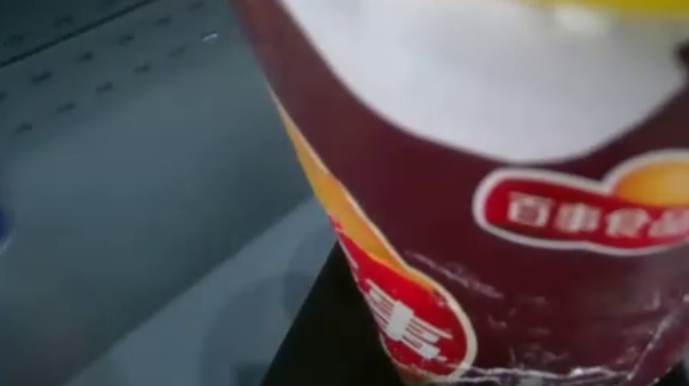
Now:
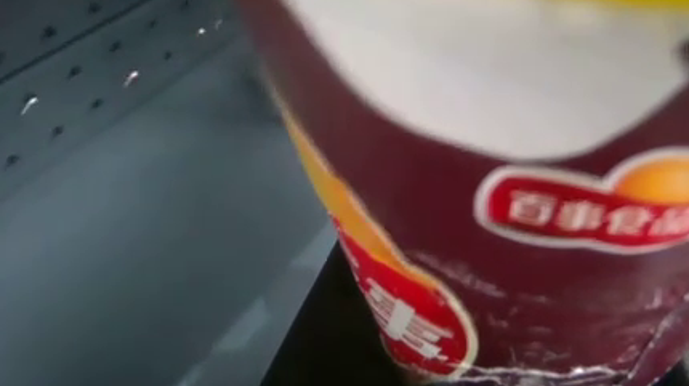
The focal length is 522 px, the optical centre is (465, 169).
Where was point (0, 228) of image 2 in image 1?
[203, 80]
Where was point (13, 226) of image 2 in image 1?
[211, 80]
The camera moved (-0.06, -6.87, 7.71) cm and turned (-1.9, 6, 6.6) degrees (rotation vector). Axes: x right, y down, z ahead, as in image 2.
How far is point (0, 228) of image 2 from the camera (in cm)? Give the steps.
Match in image 1: (203, 80)
Lens distortion: too large to triangulate
Estimated depth ≈ 21.6 cm
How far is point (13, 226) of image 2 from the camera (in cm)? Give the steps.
Match in image 1: (211, 80)
Lens distortion: too large to triangulate
Estimated depth ≈ 21.7 cm
